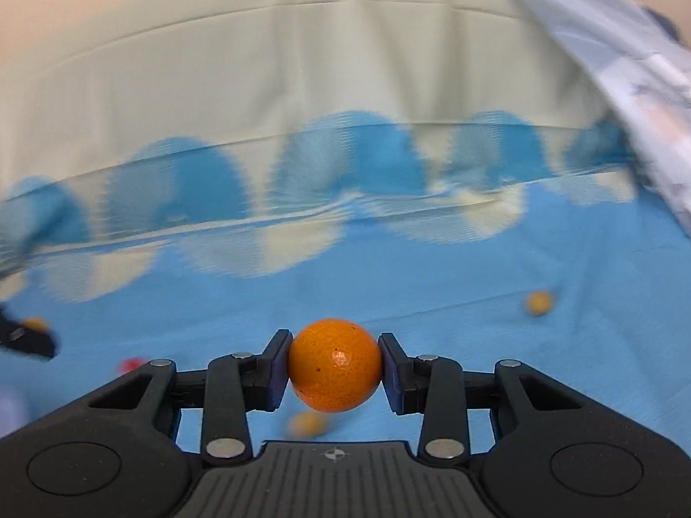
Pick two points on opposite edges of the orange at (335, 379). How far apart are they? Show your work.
Real size ≈ 3.2 cm
Opposite edges: (335, 319), (335, 413)
Apparent size = 413 - 319 = 94 px
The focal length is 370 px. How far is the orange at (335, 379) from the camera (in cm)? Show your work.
Depth = focal length × real size / apparent size = 370 × 3.2 / 94 = 12.6 cm
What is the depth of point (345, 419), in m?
0.29
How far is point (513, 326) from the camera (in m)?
0.35
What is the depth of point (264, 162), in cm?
57.4
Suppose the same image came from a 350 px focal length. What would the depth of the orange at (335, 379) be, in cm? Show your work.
Depth = focal length × real size / apparent size = 350 × 3.2 / 94 = 11.9 cm
